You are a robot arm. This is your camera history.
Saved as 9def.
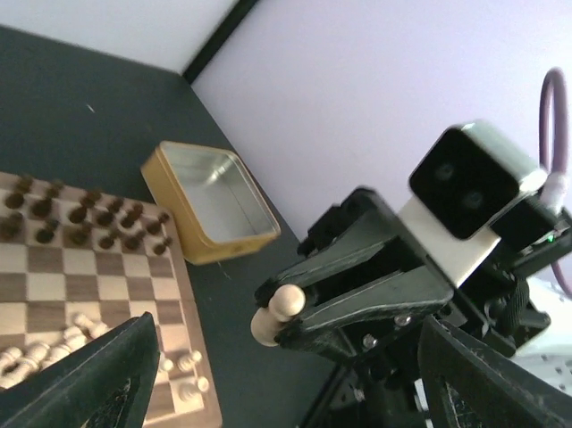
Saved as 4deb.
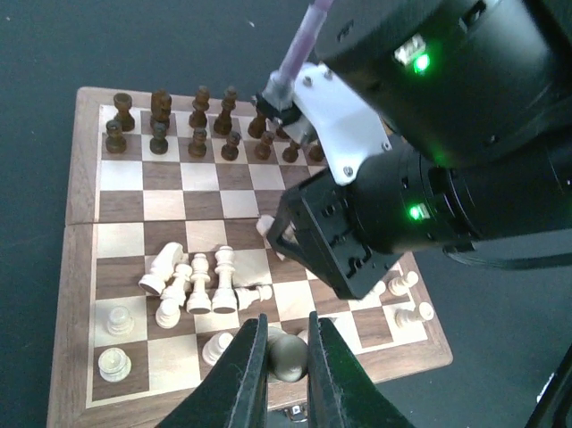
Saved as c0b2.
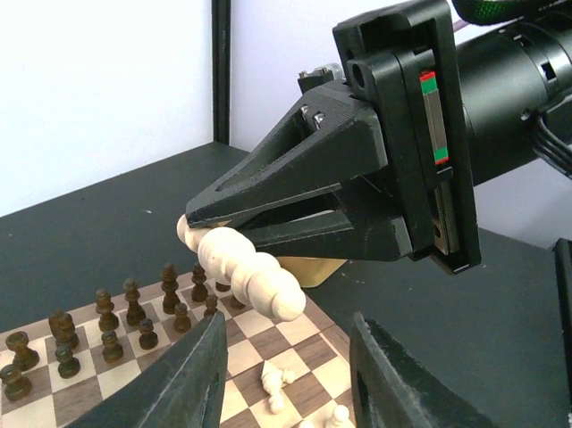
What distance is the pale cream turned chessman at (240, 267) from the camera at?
About 10.7 centimetres.
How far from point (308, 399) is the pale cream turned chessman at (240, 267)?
Straight line: 21.9 centimetres.
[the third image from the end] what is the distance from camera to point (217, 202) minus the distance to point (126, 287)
Point (217, 202) is 25.4 centimetres farther back.
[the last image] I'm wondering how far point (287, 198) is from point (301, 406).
Just about 21.7 centimetres.
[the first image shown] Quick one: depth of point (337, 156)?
Close to 75.0 centimetres.
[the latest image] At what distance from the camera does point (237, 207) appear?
Roughly 12.8 centimetres.
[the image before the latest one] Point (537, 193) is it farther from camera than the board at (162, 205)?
No
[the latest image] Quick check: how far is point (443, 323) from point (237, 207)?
Straight line: 35.4 centimetres.
